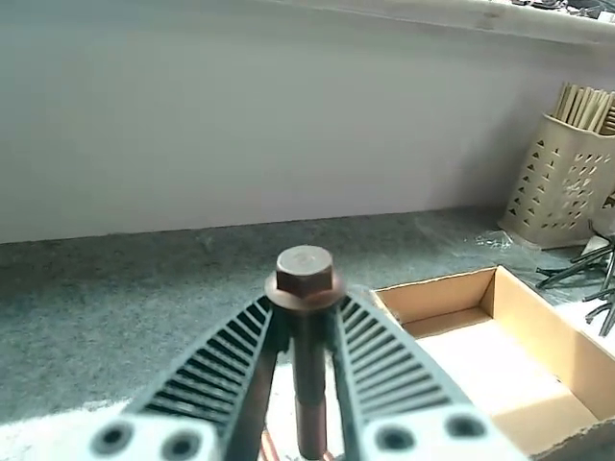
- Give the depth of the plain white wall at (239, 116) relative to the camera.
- about 0.434 metres
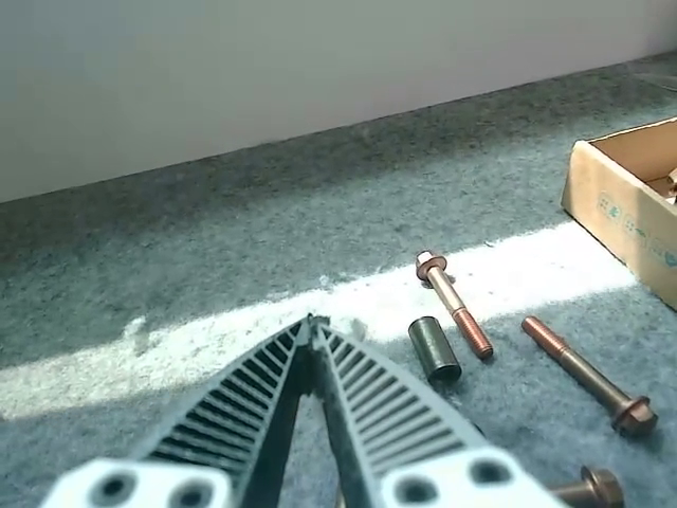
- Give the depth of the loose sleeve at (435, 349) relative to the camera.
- about 0.241 metres
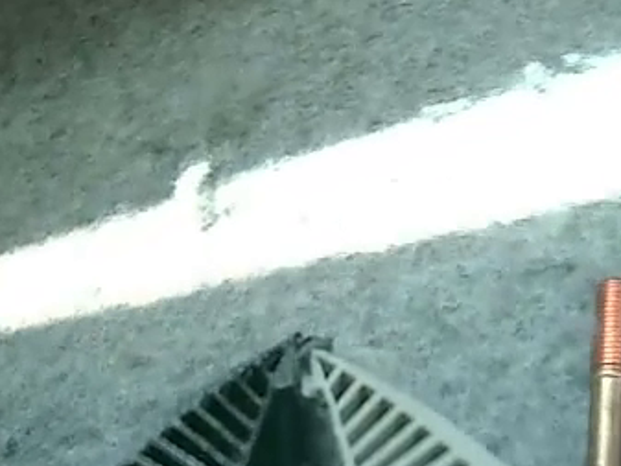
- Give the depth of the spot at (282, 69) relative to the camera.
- about 0.314 metres
